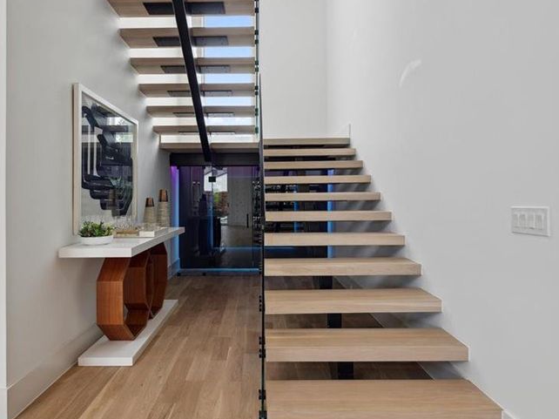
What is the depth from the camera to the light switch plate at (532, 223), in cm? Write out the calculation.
Opposite edges: (510, 221), (550, 221)
Actual size across the view ~ 17.0 cm
Size in pixels = 550 - 510 = 40 px
Focal length ~ 420 px
Distance = focal length * actual size / size in pixels = 420 * 17.0 / 40 = 178.5 cm
